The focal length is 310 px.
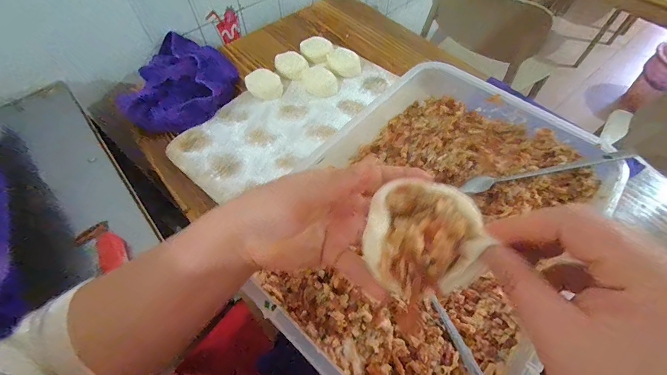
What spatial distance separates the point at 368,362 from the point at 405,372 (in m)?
0.034

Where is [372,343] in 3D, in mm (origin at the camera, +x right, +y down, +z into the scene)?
(34, 133, 263)

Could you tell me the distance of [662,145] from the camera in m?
0.663

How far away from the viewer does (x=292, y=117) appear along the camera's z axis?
0.549 metres

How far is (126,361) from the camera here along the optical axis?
0.233 meters

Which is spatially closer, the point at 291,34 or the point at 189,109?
the point at 189,109

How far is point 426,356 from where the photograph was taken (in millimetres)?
267

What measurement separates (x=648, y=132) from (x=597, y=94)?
1523 millimetres

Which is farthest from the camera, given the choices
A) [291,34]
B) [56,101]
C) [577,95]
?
[577,95]

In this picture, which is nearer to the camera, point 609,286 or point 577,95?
point 609,286

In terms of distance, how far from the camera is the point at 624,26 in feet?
5.983

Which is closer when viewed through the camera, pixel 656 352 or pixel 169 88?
pixel 656 352

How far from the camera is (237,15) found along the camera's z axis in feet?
2.305

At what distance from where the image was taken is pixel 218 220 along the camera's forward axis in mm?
224

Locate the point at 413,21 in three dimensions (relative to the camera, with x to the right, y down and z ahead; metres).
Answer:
(0.291, -0.607, 1.129)

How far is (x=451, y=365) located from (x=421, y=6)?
1175mm

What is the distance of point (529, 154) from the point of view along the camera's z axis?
0.374 m

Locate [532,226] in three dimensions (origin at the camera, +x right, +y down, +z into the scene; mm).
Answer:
(98, 19, 152)

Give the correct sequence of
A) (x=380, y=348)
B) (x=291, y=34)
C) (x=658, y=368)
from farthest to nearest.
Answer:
(x=291, y=34) > (x=380, y=348) > (x=658, y=368)

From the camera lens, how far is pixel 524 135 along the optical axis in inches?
15.45

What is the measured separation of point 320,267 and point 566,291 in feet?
0.681

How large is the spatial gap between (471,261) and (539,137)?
0.286 metres

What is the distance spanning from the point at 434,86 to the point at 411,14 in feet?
2.323
